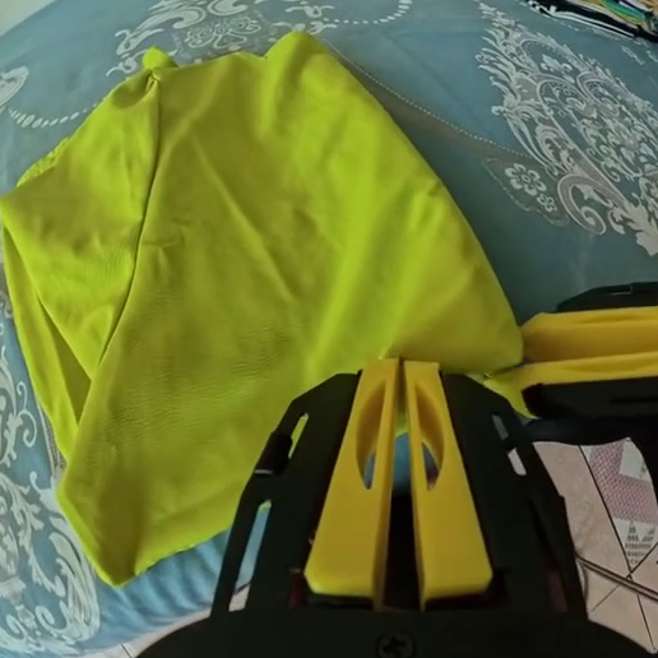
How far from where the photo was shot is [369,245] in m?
0.310

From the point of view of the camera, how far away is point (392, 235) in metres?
0.303

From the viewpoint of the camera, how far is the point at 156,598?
247 mm

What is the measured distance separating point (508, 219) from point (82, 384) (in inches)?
17.98

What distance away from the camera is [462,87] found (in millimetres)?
440

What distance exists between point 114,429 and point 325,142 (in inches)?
12.94

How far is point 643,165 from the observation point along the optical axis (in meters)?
0.422

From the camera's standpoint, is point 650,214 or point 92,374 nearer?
point 92,374

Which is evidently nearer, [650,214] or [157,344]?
[157,344]

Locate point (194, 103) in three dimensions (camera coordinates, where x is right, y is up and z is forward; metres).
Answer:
(-0.166, 0.265, 0.372)

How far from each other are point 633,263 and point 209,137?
0.526 meters

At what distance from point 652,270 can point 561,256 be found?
16.3 centimetres

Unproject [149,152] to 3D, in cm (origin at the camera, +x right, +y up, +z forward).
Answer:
(-18.6, 18.1, 32.6)

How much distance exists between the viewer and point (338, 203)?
0.337 meters

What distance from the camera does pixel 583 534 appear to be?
934 mm

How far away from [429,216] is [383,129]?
0.385 feet

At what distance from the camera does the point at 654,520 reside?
92.0 cm

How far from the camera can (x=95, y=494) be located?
0.219 m

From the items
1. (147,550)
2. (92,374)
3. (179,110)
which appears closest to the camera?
(147,550)

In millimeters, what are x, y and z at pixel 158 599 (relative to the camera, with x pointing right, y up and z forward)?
(-166, -232, 247)

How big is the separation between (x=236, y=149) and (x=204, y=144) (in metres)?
0.034

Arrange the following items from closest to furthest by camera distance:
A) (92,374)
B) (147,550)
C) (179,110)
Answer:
(147,550), (92,374), (179,110)
